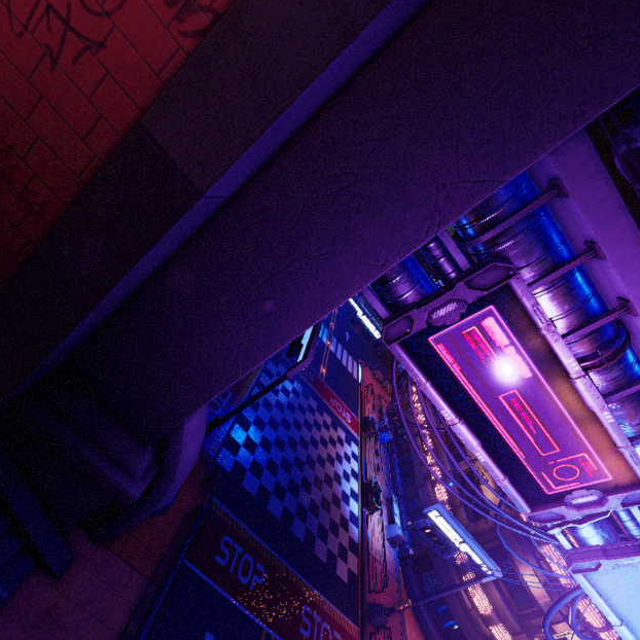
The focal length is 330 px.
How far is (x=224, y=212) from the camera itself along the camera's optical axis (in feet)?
19.3

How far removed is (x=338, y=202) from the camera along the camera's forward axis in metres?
5.62

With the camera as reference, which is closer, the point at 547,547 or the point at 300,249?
the point at 300,249

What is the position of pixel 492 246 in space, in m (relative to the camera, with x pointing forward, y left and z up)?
(7.16, -3.75, 1.60)

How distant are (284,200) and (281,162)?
60 cm

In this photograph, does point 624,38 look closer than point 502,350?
Yes

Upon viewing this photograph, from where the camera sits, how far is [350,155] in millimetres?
5351

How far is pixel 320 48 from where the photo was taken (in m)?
3.92

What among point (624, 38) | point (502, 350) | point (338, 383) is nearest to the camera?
point (624, 38)

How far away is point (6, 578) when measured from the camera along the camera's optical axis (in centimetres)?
807

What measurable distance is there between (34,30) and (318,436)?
23463 mm

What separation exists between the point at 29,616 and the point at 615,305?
16.0m

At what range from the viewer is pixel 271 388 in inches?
491

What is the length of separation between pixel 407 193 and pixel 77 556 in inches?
507

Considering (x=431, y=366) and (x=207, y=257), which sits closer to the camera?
(x=207, y=257)

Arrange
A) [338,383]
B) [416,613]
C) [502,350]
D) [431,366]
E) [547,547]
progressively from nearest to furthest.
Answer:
[502,350] < [431,366] < [547,547] < [416,613] < [338,383]

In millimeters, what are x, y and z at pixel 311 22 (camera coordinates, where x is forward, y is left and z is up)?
(3841, 103, 3485)

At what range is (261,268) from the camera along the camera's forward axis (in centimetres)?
619

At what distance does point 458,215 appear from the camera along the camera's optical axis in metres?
5.49

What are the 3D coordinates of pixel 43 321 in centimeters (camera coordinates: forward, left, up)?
(575, 482, -3)

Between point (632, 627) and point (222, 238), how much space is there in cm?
1652

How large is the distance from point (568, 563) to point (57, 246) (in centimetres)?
1481

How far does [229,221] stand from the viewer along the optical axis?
5.95 meters
